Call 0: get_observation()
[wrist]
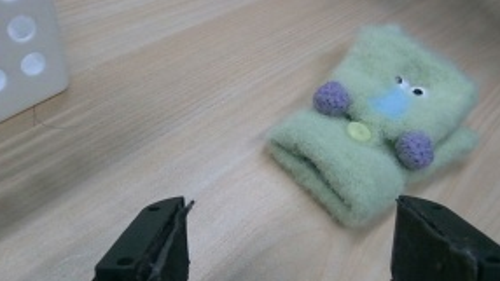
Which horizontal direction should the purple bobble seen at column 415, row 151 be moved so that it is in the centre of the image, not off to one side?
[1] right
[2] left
2
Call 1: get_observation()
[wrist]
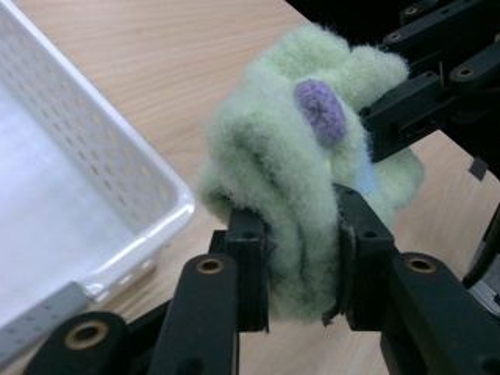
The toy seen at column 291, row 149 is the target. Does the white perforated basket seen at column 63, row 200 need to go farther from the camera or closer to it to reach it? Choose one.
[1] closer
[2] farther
1
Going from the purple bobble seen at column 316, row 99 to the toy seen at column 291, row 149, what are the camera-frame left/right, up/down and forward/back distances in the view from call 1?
Left by 0.3 inches, down by 0.5 inches, back by 0.4 inches.
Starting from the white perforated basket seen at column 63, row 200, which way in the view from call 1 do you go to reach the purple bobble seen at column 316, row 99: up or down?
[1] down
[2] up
2
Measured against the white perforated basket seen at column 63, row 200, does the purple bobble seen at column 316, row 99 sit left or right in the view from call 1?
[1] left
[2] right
2
